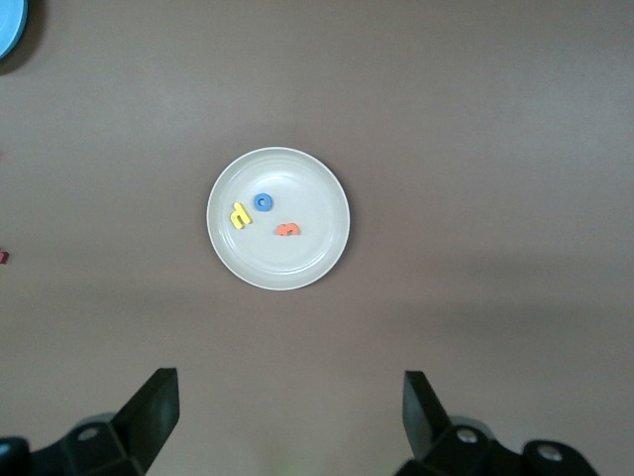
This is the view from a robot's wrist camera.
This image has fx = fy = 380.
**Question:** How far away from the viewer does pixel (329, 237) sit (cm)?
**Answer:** 54.3

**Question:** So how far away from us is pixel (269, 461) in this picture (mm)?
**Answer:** 633

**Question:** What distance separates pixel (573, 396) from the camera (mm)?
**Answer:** 574

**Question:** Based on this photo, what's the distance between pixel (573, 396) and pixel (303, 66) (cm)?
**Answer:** 62.2

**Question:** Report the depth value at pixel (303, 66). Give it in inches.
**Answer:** 20.1

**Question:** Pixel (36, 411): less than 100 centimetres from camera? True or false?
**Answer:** True

